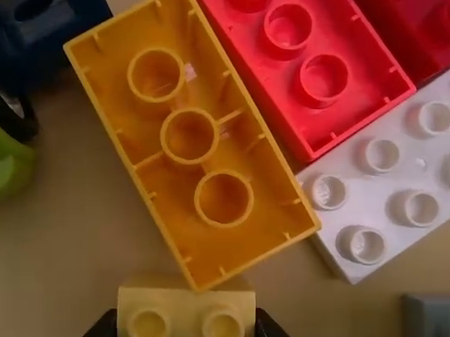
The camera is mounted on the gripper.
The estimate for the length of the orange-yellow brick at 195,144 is 6.4 cm.
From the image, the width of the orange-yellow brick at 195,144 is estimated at 3.1 cm.
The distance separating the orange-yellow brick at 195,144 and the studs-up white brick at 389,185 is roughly 5.2 cm.
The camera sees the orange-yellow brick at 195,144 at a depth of 8.7 cm.
